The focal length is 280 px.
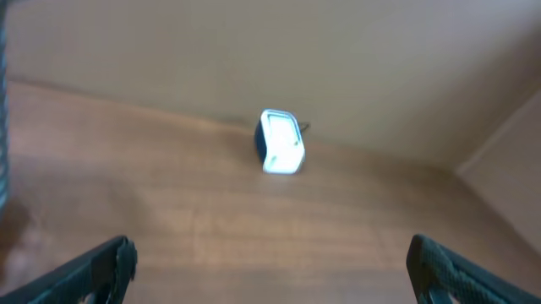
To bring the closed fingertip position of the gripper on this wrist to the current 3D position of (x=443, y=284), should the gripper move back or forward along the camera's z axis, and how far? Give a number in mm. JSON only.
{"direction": "back", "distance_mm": 20}

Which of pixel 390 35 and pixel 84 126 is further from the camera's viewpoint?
pixel 390 35

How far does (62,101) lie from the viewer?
1.758 feet

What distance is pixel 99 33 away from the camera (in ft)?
1.733

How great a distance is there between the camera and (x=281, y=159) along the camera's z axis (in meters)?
0.585

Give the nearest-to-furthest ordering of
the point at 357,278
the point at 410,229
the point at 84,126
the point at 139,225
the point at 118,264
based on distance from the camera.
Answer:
the point at 118,264
the point at 139,225
the point at 357,278
the point at 84,126
the point at 410,229

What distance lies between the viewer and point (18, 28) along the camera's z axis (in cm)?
49.7

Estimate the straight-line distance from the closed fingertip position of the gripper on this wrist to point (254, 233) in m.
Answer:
0.381

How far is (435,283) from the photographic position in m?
0.079

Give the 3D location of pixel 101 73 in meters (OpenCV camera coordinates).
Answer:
(-0.362, -0.168, 0.579)

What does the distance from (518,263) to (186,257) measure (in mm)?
800

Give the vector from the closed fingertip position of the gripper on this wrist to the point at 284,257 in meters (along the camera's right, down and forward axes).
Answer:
(0.023, 0.137, 0.349)

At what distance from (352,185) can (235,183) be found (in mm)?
308

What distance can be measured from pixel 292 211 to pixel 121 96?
0.458 m

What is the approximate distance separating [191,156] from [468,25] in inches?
28.18

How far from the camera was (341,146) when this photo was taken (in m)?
0.816

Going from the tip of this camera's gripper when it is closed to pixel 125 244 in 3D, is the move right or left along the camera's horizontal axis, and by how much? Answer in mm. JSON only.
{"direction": "left", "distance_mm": 48}

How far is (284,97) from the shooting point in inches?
27.45

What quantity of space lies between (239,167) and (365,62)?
1.326 ft

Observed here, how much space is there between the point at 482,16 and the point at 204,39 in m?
0.651

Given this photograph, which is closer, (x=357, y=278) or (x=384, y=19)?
(x=357, y=278)

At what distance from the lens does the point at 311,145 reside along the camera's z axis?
0.756 metres

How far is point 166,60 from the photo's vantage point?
58.8 cm

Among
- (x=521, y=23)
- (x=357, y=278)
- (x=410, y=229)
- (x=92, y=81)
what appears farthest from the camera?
(x=521, y=23)

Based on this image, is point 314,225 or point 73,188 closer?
point 73,188

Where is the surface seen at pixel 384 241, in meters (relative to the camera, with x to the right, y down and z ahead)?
(0.233, 0.182, 0.561)

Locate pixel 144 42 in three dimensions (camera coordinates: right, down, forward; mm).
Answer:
(-259, -225, 556)
